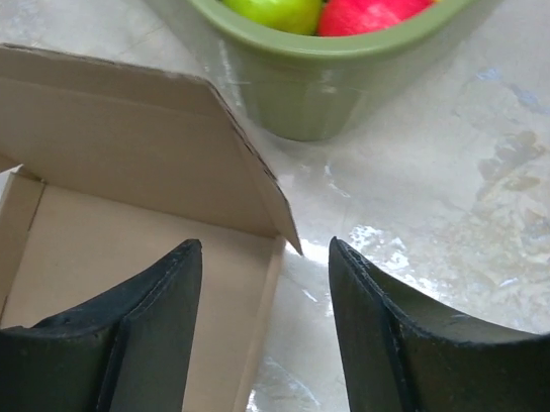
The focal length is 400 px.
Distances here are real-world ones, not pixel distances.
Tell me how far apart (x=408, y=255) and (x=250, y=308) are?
0.127 metres

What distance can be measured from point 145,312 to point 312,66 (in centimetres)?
12.3

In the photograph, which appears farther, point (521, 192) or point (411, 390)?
point (521, 192)

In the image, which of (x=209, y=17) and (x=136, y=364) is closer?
(x=136, y=364)

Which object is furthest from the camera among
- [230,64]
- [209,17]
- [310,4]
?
[310,4]

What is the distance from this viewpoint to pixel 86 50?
345 mm

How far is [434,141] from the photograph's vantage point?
0.324 m

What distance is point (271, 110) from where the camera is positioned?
0.832ft

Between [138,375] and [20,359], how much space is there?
1.36 inches

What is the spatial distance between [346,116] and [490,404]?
8.87 inches

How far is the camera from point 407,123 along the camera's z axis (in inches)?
12.90

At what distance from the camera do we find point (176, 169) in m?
0.200

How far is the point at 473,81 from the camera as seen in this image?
33.4 cm

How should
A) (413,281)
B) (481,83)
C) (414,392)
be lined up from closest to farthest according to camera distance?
1. (414,392)
2. (413,281)
3. (481,83)

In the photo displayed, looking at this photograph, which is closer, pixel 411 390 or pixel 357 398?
pixel 411 390

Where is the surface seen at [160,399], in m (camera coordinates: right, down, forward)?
(-0.027, 0.045, 0.092)

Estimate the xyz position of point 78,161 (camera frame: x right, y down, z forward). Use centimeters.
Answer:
(-11.5, -2.6, 23.0)

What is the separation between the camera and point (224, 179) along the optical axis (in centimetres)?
19.6

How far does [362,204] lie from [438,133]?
87mm

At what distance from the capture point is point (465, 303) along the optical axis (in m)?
0.299

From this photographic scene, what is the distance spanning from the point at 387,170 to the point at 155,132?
211 millimetres

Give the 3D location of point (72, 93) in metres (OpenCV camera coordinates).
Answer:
(-0.076, -0.042, 0.146)

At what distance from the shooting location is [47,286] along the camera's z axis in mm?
296
